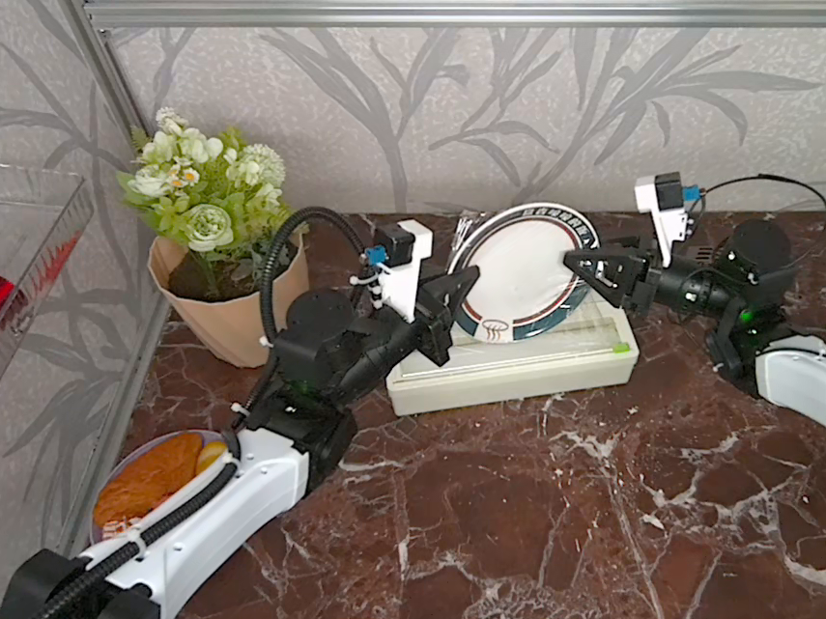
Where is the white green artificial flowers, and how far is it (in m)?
(209, 193), 0.869 m
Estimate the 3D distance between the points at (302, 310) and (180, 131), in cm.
41.0
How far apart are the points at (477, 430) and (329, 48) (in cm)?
58.4
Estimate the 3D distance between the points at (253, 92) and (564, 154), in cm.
50.1
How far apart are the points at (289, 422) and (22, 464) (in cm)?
48.0
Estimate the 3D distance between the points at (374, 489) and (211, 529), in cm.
44.0
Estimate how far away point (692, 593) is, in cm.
84.2
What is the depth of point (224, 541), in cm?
51.5
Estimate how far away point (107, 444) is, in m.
1.012
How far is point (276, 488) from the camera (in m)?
0.565
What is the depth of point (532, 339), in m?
0.824
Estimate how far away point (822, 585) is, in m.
0.848
